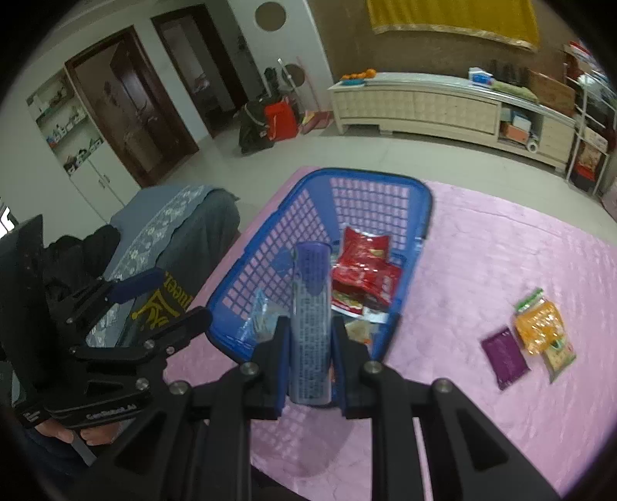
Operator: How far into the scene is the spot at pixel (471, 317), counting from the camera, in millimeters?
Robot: Approximately 248mm
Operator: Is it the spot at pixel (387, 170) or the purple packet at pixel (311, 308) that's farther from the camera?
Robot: The spot at pixel (387, 170)
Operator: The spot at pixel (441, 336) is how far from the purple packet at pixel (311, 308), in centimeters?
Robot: Approximately 23.0cm
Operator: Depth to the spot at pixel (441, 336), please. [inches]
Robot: Approximately 9.8in
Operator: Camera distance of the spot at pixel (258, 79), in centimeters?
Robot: Approximately 232.8cm
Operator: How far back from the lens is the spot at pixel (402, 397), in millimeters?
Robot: Approximately 61mm
